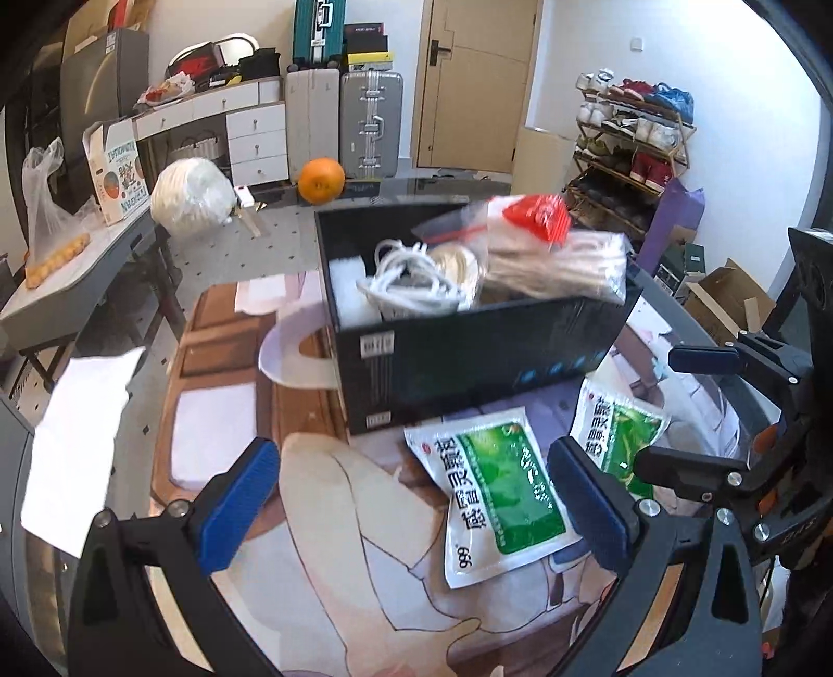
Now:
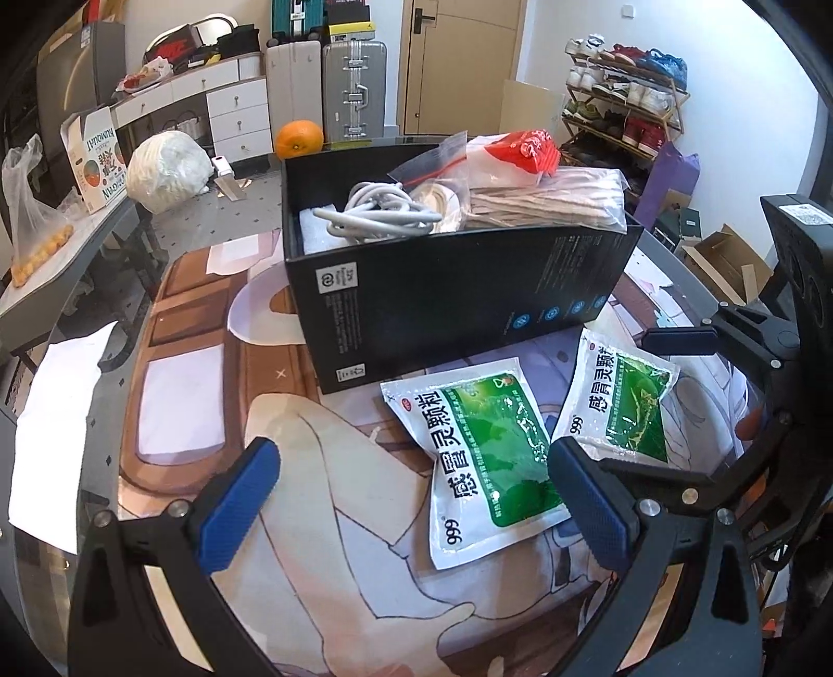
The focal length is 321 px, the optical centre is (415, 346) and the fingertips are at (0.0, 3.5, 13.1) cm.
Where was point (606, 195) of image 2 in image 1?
[609, 264]
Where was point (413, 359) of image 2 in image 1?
[432, 408]
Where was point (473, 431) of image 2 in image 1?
[484, 473]
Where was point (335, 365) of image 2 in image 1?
[365, 412]
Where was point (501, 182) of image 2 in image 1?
[516, 246]
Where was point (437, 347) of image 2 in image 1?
[453, 397]
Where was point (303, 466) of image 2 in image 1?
[334, 498]
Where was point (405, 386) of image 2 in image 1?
[425, 432]
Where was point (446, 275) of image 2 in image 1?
[468, 342]
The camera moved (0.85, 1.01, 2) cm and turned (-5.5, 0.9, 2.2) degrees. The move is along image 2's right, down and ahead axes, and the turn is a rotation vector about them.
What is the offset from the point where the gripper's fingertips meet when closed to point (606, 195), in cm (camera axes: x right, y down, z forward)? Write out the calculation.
Same point in image 1: (609, 264)
Lens distortion: too large to triangulate
Depth ≈ 11.9 cm
Right of the camera ≈ 9.0 cm
Down from the camera ≈ -7.1 cm
From the fingertips = (right, down, depth) - fingertips = (9.0, -7.1, 11.9) - (0.0, 3.5, 13.1) = (9.0, -10.6, -1.2) cm
Between the fingers? no
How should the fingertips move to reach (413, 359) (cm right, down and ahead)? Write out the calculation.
Same point in image 1: (432, 408)
Lens distortion: small
Without the rotation = (432, 408) rotated by (5.5, -0.9, -2.2) degrees = (428, 376)
Shift in y = 376 - 359 = 17 px
Pixels from centre = 376 - 346 = 30 px
Depth = (focal length · move down - pixels from centre · move ahead) / shift = (321 · 1.01 - 30 · 2) / 17 = (324.21 - 60) / 17 = 264.21 / 17 = 15.5 cm
Right of the camera = (x - centre x) · depth / focal length = (413 - 415) · 15.5 / 321 = -0.1 cm
Down from the camera = (y - centre y) · depth / focal length = (359 - 346) · 15.5 / 321 = 0.6 cm
From the fingertips = (right, down, depth) - fingertips = (-0.1, 0.6, 15.5) - (0.0, 3.5, 13.1) = (-0.1, -2.9, 2.4) cm
Between the fingers? no
